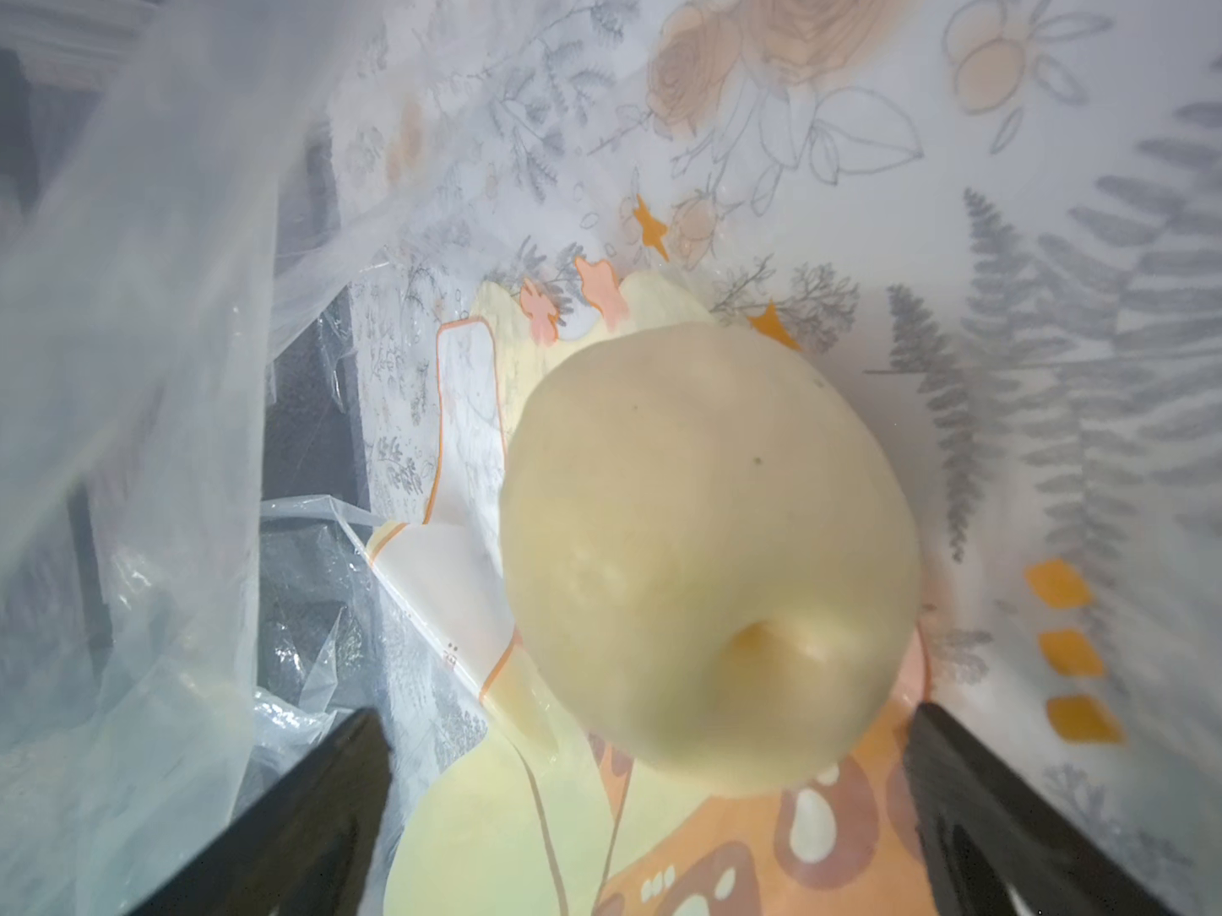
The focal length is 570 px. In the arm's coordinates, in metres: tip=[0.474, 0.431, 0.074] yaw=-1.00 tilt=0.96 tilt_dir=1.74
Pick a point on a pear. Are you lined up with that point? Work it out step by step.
Pear: at (708, 533)
Spot straight below the gripper: (642, 737)
Error right in the picture ~ 0.007 m
Error up in the picture ~ 0.033 m
Picture right, in the arm's axes = (cos(yaw), sin(yaw)) = (cos(-1.00), sin(-1.00)) = (0.540, -0.841)
Picture up, in the arm's axes = (-sin(yaw), cos(yaw)) = (0.841, 0.540)
Move = error right * picture right + error up * picture up = 0.007 * (0.540, -0.841) + 0.033 * (0.841, 0.540) = (0.032, 0.012) m
New position = tip + move = (0.474, 0.431) + (0.032, 0.012) = (0.506, 0.443) m
Length of the move = sqrt(0.032**2 + 0.012**2) = 0.034 m
Lined up (within 0.02 m)? 0.034 >= 0.02, so no
